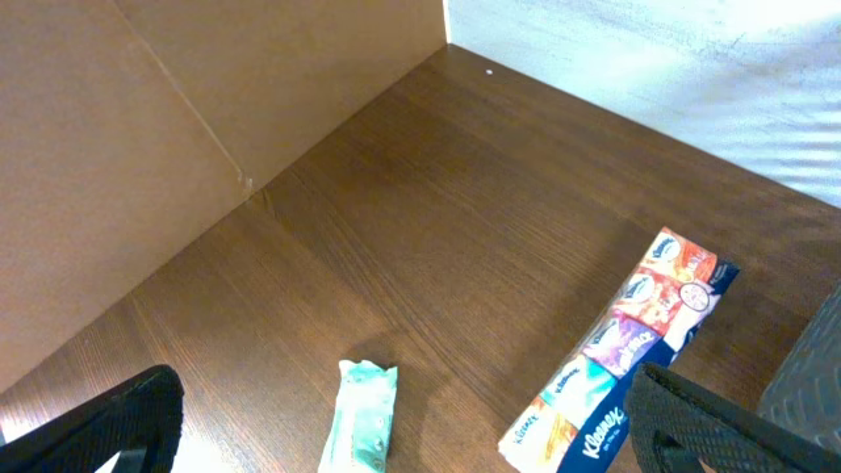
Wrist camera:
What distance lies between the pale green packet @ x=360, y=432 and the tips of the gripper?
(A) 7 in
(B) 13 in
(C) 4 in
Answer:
B
